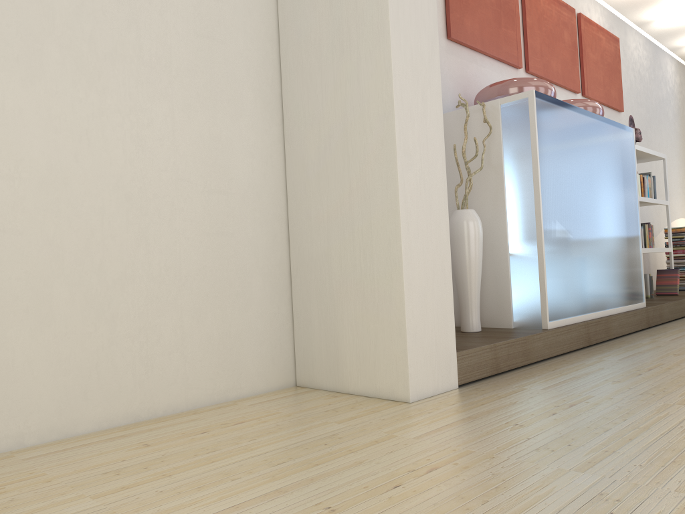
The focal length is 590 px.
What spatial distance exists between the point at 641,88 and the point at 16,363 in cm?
705

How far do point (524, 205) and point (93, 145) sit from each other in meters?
2.38

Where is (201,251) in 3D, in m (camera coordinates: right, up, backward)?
(-0.62, 0.02, -2.61)

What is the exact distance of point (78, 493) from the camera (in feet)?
5.19

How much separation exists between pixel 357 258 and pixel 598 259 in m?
2.14

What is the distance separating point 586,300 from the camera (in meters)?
3.82

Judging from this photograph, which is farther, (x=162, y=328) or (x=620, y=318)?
(x=620, y=318)

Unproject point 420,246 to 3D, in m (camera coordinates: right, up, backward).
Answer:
(0.33, 0.04, -2.55)

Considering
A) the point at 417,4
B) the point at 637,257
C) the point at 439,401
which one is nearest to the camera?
the point at 439,401

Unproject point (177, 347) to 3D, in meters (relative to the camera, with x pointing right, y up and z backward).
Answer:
(-0.70, -0.38, -2.51)

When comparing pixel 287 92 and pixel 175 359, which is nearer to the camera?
pixel 175 359

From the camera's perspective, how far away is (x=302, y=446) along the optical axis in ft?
6.26

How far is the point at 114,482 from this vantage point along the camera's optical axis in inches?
65.4

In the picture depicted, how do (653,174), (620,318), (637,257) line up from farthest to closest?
(653,174) → (637,257) → (620,318)

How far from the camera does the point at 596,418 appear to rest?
206 centimetres

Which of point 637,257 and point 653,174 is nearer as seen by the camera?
point 637,257

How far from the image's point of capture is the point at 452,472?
63.0 inches

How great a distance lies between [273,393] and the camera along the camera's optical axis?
2.80 m

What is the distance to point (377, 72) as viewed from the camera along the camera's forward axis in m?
2.54

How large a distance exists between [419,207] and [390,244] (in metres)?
0.22

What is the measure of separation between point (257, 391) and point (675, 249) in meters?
5.50

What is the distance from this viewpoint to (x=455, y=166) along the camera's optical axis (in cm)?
383

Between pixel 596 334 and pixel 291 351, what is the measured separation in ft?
6.84
